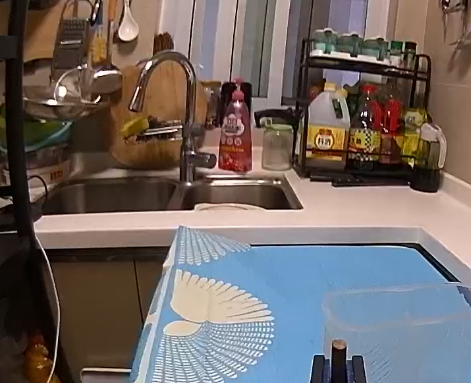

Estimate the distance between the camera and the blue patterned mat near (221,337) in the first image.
about 0.500 meters
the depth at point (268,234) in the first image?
about 0.772 meters
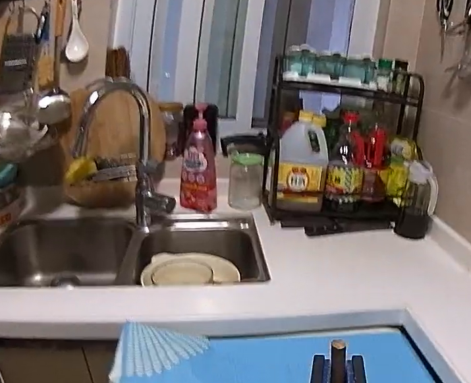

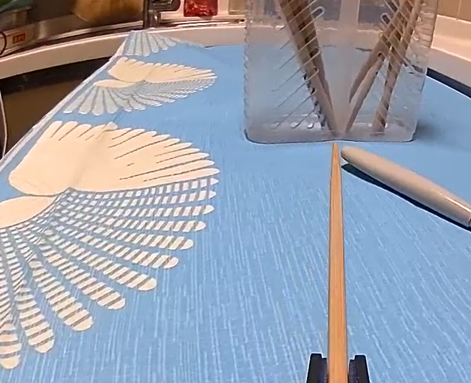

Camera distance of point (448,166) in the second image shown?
about 0.898 meters
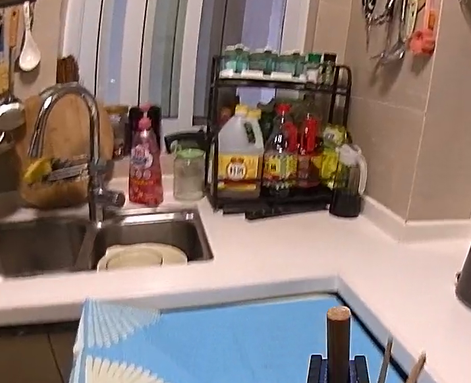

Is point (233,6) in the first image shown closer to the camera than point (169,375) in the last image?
no
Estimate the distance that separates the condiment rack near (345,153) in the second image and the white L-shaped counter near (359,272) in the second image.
about 0.344 meters
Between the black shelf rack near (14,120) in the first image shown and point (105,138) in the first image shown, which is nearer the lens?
the black shelf rack near (14,120) in the first image shown
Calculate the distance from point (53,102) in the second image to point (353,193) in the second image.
about 0.853 meters
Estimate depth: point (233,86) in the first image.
about 1.258 meters
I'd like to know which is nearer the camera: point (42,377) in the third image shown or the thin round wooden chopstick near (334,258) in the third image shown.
point (42,377) in the third image shown
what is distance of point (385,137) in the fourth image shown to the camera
about 1.000 meters
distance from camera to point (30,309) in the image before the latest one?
about 0.152 meters
